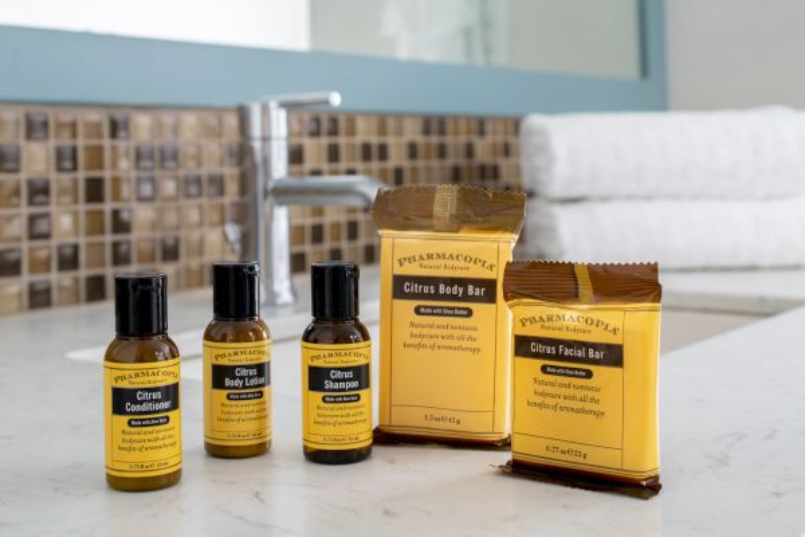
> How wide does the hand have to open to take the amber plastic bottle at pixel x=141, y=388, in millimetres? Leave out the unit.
27
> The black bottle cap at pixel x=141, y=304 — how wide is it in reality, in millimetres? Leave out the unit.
18
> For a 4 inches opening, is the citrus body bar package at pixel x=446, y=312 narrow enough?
yes
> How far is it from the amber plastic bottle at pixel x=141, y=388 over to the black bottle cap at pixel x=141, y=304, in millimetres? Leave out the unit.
30
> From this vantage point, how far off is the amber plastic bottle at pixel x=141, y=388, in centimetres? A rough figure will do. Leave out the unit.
60
